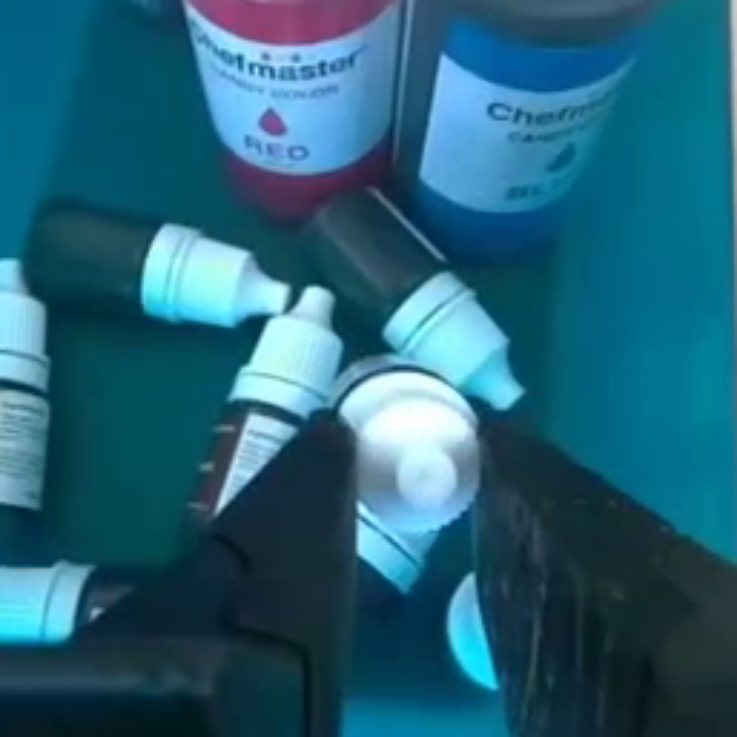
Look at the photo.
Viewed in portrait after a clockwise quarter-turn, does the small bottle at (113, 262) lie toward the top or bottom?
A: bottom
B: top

B

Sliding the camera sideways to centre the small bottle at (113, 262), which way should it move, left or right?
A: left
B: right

A

